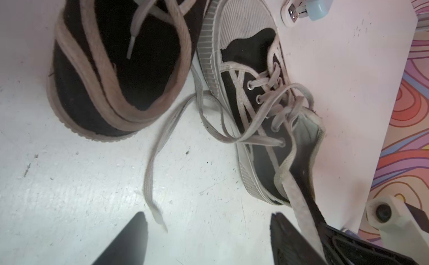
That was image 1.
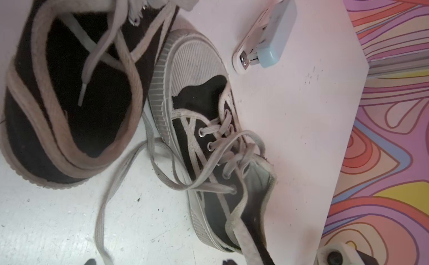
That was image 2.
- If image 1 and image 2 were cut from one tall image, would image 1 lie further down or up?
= down
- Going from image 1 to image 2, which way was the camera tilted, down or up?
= up
